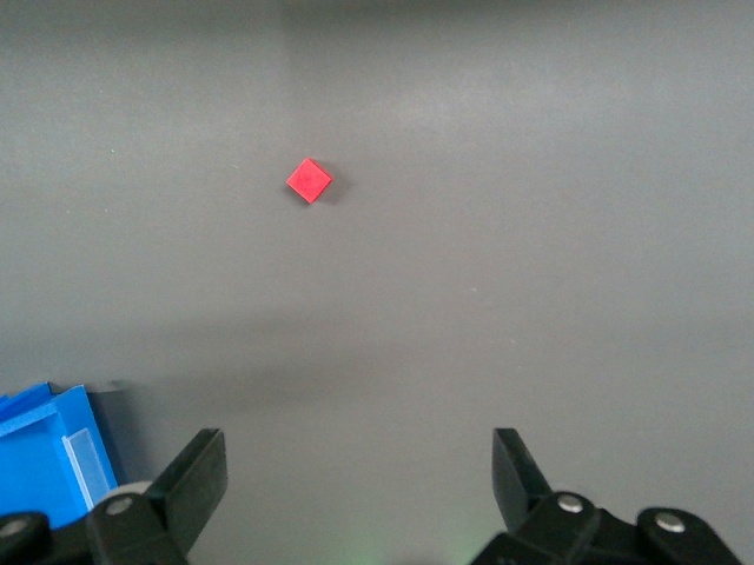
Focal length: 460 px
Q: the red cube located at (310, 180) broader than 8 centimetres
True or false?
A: False.
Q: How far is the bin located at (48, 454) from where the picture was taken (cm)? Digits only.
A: 58.3
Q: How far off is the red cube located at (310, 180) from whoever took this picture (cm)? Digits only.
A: 49.8
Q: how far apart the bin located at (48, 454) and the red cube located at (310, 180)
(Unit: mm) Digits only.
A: 493
